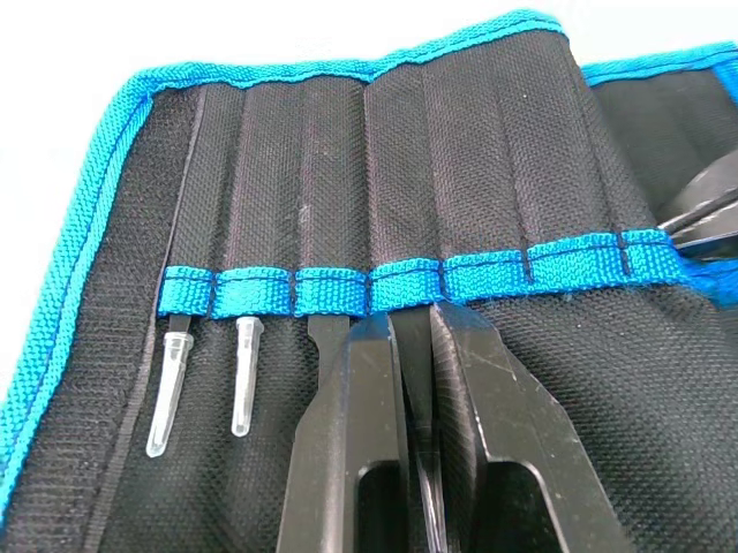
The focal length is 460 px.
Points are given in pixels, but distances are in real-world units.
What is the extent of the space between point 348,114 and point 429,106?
24 mm

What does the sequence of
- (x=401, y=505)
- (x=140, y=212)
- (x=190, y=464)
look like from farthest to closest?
(x=140, y=212), (x=190, y=464), (x=401, y=505)

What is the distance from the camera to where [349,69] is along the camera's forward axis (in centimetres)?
14.1

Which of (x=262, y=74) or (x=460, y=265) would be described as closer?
(x=460, y=265)

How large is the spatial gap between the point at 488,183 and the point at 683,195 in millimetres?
53

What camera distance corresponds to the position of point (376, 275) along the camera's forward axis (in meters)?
0.105

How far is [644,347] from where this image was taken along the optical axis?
0.292 feet

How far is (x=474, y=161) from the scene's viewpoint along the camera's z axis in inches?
4.52

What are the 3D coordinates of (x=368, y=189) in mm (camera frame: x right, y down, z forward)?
(0, -22, 119)

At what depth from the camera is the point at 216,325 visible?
0.332 feet

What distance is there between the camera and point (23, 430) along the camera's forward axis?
86 mm

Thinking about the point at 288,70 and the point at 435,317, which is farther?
the point at 288,70

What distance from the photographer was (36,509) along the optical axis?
80 mm

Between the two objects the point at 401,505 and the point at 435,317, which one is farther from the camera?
the point at 435,317

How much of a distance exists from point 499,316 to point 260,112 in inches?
3.61

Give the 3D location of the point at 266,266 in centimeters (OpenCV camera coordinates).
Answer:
(-2.4, -0.2, 10.7)

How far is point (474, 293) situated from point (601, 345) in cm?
2.7

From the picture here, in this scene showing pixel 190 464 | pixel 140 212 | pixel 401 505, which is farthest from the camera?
pixel 140 212

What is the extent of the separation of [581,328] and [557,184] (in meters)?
0.035

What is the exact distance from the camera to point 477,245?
104mm

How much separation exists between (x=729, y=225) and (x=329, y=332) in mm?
98

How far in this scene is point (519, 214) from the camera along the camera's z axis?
0.346 feet

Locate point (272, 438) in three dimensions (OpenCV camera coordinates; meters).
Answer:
(-0.019, 0.032, 0.088)
